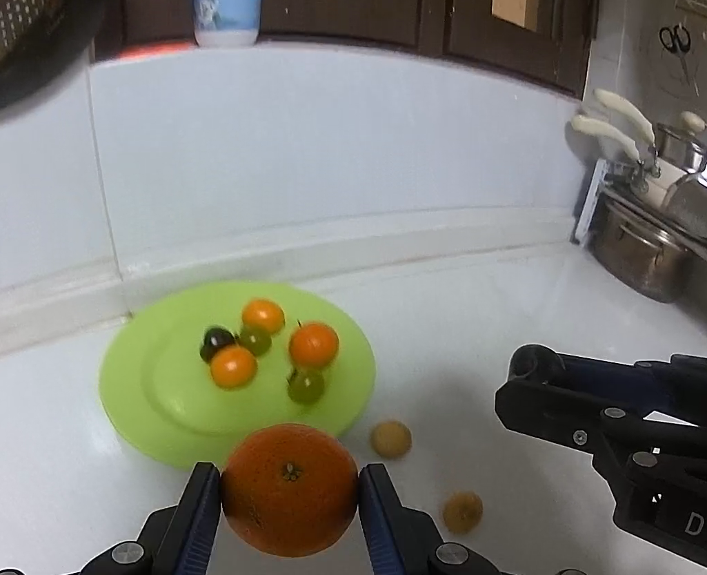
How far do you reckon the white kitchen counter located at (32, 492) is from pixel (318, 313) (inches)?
About 11.1 inches.
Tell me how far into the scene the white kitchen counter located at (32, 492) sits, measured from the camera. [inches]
About 7.9 inches.
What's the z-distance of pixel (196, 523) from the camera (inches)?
About 3.0 inches.
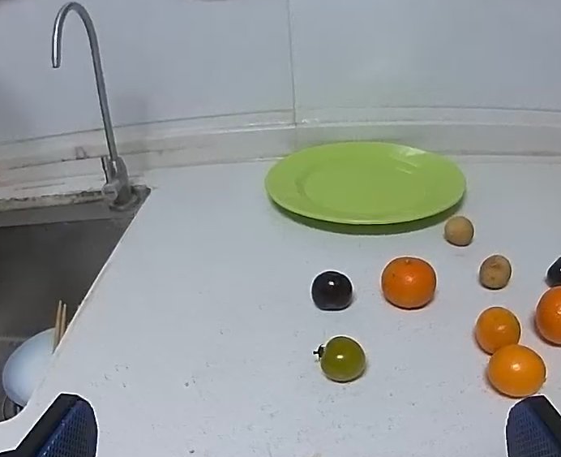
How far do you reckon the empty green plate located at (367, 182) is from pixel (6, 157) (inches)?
About 21.3 inches.
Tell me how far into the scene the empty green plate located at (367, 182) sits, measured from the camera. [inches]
About 22.0 inches.
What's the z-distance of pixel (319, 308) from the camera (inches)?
About 14.6 inches.
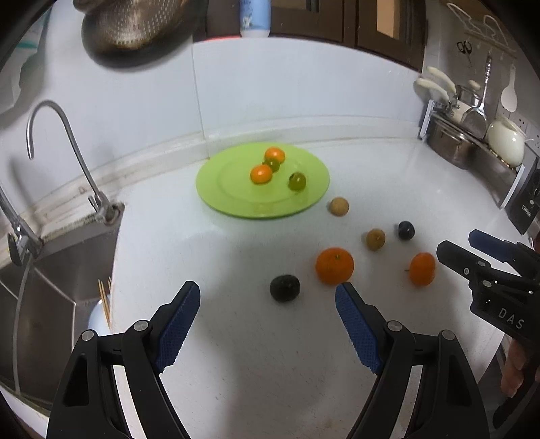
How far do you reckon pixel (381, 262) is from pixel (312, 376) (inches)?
About 6.3 inches.
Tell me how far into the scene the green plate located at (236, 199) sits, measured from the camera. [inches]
About 11.7 inches.
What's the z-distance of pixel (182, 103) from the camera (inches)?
About 12.2 inches.
